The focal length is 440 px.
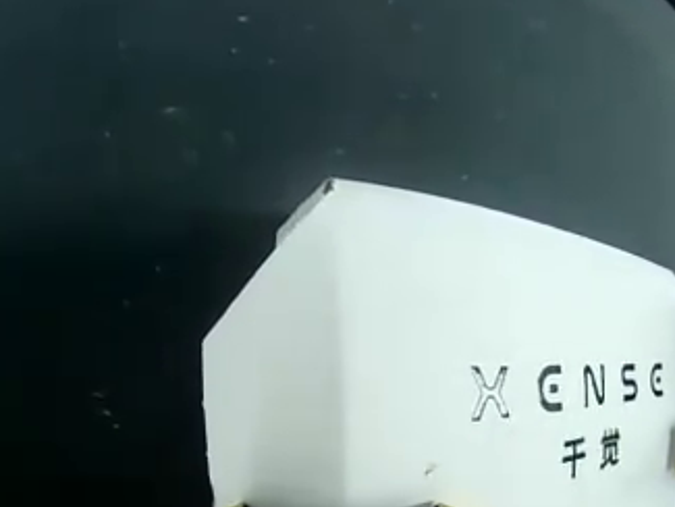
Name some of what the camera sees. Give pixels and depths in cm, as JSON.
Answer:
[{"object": "white box", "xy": [424, 385], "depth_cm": 10.6}]

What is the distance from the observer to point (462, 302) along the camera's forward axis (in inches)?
4.54

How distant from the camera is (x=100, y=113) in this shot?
129 mm

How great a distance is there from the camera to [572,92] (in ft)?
0.774

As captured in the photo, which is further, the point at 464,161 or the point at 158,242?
the point at 464,161

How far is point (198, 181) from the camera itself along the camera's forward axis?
0.451 ft

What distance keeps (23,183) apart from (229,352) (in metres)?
0.089

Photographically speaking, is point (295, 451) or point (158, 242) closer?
point (295, 451)

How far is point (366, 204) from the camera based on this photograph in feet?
0.361

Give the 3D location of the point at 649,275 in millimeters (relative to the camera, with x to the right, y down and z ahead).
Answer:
(142, 1, 165)

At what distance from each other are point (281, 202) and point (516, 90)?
0.148 meters

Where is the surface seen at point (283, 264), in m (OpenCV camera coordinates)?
(-0.014, 0.003, 0.113)

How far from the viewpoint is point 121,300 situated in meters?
0.120

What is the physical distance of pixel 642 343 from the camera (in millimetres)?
152

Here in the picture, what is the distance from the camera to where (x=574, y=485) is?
0.397 ft

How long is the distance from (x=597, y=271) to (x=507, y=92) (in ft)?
0.360

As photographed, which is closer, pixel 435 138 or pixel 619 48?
pixel 435 138

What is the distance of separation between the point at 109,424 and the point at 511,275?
12.9cm
